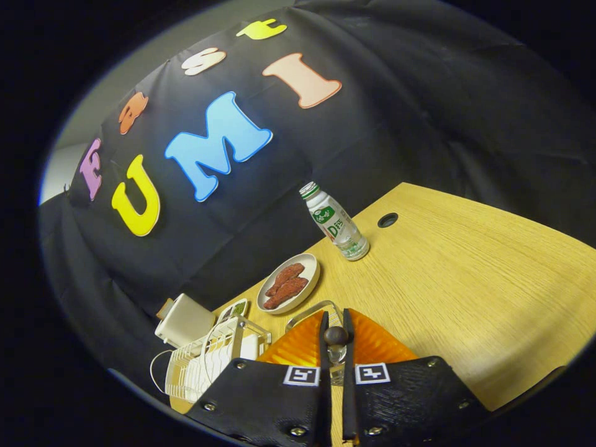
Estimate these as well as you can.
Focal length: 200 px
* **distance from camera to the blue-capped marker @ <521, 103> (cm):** Not in view.
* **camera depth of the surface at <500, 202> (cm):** 41.9
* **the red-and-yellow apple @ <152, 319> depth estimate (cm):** Can't see any red-and-yellow apple.
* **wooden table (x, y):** <481, 279>
